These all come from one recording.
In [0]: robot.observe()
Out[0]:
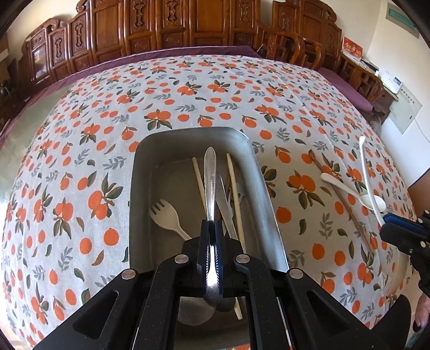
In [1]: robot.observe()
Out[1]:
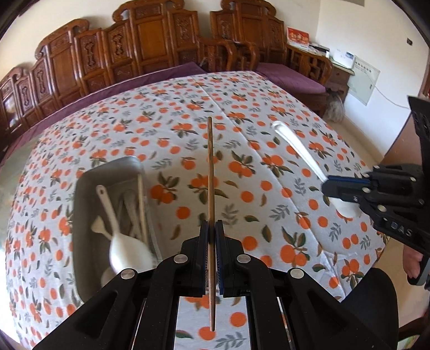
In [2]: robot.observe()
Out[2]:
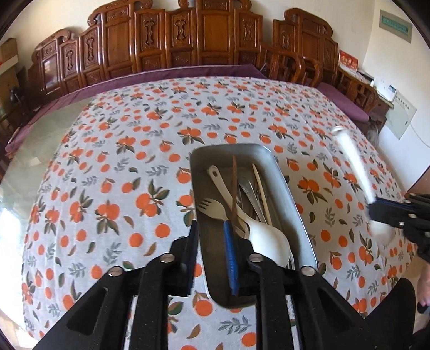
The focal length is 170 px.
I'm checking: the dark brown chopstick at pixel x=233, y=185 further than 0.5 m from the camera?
no
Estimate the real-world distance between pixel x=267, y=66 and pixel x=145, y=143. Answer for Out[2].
~1.051 m
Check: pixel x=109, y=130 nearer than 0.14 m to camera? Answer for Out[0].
no
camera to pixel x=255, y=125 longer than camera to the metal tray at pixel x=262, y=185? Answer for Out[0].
yes
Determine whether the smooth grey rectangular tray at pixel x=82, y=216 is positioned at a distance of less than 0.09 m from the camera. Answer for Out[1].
no
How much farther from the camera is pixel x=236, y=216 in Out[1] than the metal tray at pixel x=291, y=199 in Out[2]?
0.046 m
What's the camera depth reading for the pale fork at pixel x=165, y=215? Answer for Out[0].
~0.164 m
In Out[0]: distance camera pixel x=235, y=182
~0.210 m
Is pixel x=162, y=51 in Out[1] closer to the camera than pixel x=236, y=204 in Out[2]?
no
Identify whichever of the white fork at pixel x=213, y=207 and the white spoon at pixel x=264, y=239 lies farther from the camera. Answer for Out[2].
the white fork
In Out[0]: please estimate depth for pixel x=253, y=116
~0.295 m
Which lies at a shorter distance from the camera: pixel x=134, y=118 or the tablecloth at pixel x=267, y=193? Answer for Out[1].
the tablecloth at pixel x=267, y=193
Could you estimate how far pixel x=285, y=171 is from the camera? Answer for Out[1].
~0.301 m
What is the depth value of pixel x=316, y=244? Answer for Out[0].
~0.174 m
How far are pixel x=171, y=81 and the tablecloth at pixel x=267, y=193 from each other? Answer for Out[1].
~0.562 m
